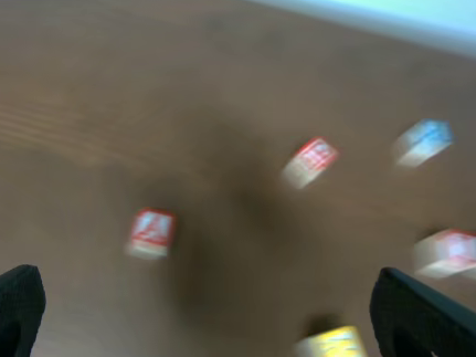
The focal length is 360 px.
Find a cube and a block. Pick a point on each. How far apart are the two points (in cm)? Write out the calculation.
Cube: at (316, 156), depth ≈ 36.7 cm
Block: at (448, 251), depth ≈ 33.4 cm
Gap across the image ≈ 14.6 cm
Depth gap = 36.7 - 33.4 = 3.3 cm
Total distance = √(gap across the image² + depth gap²) = √(14.6² + 3.3²) = 15.0 cm
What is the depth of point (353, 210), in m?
0.376
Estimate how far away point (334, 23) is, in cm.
53.0
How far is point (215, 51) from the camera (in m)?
0.465
